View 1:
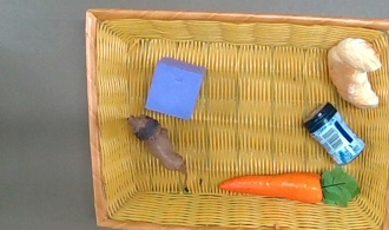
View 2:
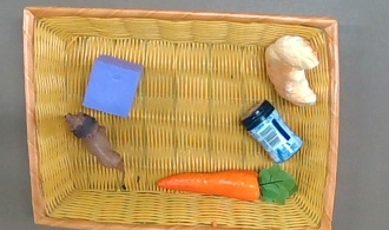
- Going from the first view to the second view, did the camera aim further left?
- No.
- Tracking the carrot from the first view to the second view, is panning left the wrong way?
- No.
